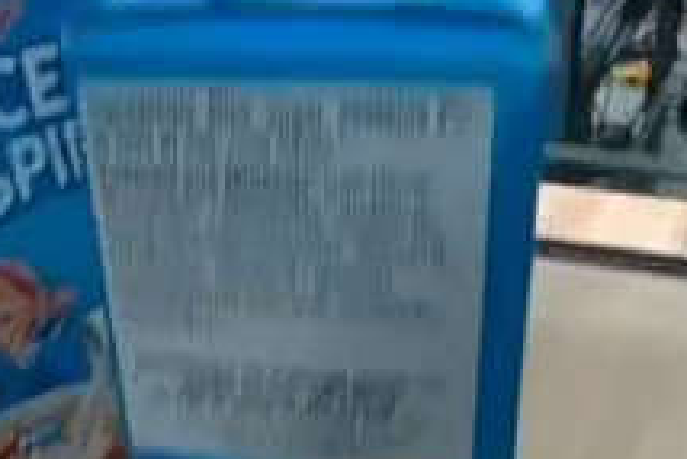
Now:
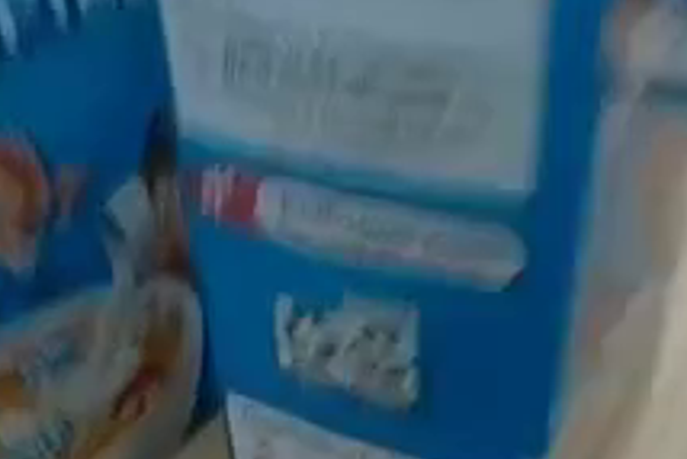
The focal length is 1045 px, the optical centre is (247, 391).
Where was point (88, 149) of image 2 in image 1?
[77, 279]
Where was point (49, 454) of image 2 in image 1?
out of view
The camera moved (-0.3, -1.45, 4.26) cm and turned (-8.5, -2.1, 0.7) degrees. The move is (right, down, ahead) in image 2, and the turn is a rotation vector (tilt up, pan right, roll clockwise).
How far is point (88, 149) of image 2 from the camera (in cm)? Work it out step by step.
Same point in image 1: (77, 279)
Lens distortion: small
Without the rotation = (77, 279) rotated by (8.5, 2.1, -0.7) degrees = (110, 121)
Parallax in y = 121 - 149 = -28 px
Pixels from centre = 121 - 391 = -270 px
Depth = (focal length × move down - pixels from centre × move ahead) / parallax = (1045 × (-1.45) - (-270) × 4.26) / (-28) = (-1515.25 - (-1150.2)) / (-28) = -365.05 / (-28) = 13.0 cm
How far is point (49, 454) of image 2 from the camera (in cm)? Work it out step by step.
Same point in image 1: out of view, so can't triangulate
Estimated depth ≈ 14.8 cm
